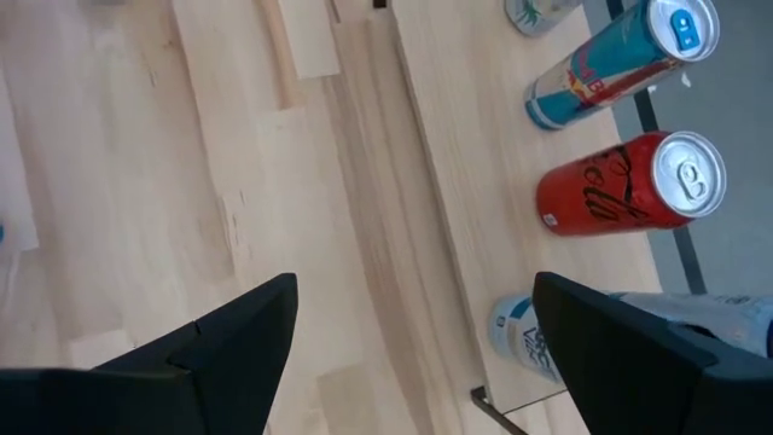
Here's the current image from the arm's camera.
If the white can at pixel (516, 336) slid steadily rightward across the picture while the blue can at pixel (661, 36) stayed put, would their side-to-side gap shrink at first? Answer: Yes.
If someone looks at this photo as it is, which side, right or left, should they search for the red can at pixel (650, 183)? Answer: Right.
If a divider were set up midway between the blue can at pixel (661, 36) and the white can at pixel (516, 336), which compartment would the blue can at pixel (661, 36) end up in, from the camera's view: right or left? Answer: Right.
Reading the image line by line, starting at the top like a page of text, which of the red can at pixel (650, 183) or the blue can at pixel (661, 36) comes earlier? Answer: The blue can.
